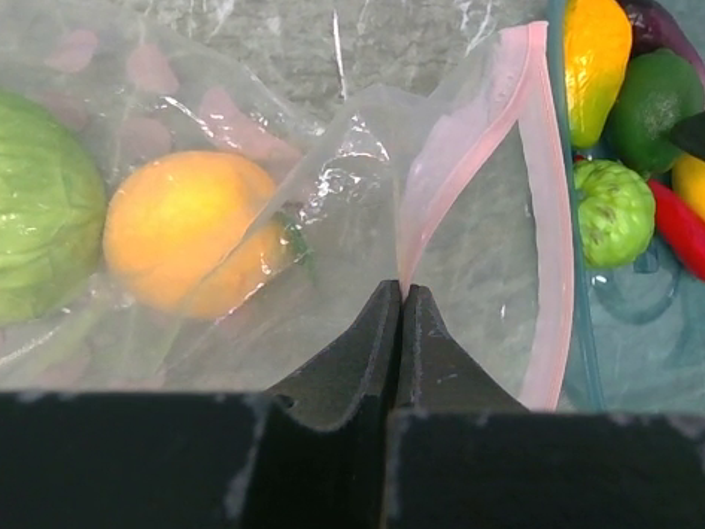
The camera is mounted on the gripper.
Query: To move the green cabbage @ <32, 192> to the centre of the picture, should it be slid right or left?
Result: Right
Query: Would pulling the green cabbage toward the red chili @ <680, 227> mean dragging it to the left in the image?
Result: No
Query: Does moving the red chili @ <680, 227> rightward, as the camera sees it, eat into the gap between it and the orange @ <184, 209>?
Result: No
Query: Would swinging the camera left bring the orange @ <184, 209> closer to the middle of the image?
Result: Yes
